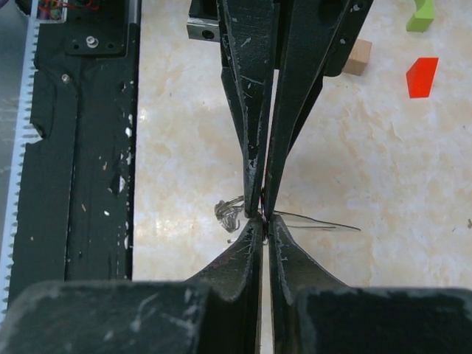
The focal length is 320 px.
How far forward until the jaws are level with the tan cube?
26.8 cm
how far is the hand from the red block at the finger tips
32.9 cm
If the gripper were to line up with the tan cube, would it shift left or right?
right
